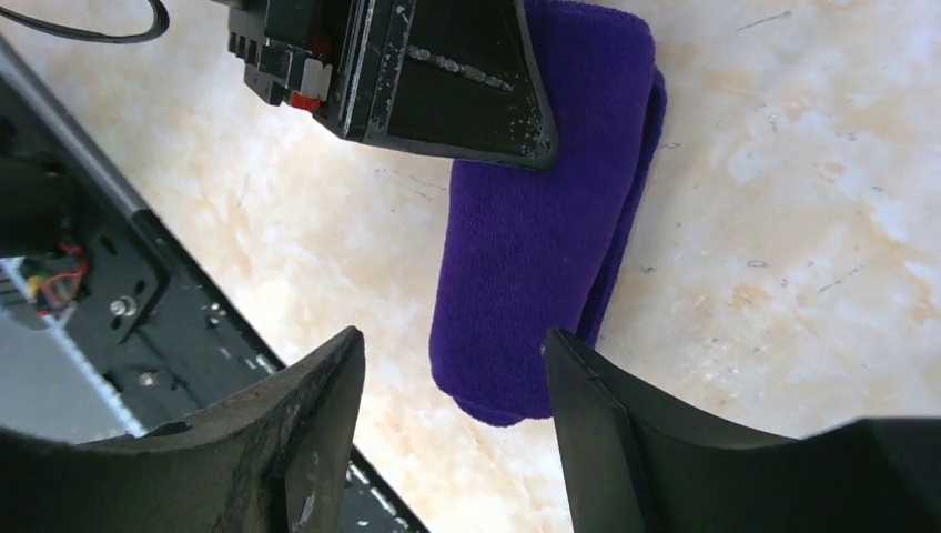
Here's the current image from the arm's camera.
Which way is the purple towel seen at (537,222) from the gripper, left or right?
Right

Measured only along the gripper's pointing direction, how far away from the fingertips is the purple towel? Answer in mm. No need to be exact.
About 45 mm

